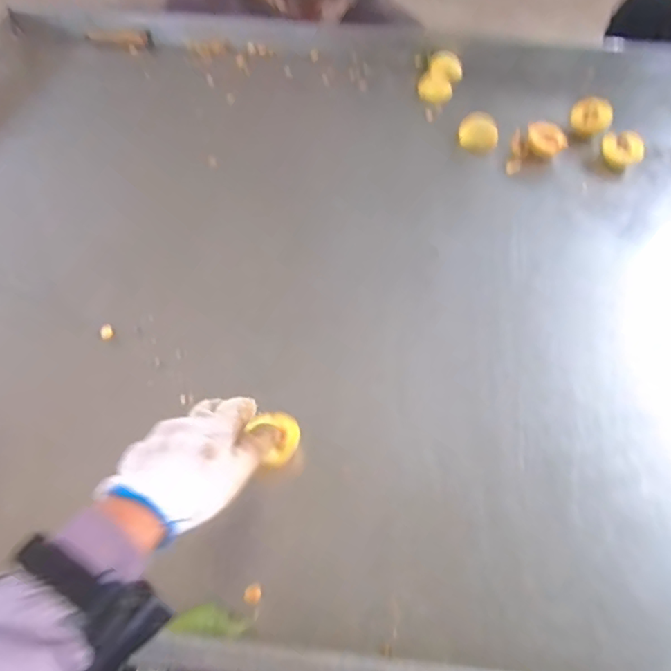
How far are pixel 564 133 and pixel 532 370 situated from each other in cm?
46.2

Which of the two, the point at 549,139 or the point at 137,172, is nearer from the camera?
the point at 137,172

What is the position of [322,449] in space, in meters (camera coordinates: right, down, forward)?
(-0.013, 0.113, 0.545)

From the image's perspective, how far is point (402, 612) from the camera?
0.456 meters

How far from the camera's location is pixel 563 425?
0.547 m

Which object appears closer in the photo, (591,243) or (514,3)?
(591,243)

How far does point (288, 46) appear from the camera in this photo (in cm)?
106.9

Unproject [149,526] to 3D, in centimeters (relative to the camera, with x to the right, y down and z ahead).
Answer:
(-11.1, 11.4, 32.7)

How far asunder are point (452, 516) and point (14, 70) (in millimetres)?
1138

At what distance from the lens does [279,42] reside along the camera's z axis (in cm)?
107.4

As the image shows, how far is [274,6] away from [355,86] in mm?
329

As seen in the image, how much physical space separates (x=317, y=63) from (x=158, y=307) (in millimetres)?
640

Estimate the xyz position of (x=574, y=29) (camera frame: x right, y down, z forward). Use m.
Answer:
(0.924, -1.183, 2.122)

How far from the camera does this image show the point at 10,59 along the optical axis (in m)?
1.062

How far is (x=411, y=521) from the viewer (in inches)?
19.86

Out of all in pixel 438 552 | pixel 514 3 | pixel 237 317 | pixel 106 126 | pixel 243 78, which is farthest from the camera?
pixel 514 3

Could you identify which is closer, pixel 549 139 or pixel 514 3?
pixel 549 139

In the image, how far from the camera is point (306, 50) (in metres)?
1.058

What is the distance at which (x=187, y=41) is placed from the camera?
41.88 inches

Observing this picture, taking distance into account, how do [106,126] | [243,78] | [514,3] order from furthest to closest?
[514,3]
[243,78]
[106,126]

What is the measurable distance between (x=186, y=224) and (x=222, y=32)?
1.965 ft

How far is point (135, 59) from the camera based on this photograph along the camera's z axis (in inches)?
40.21

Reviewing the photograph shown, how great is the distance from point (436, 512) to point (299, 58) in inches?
34.83
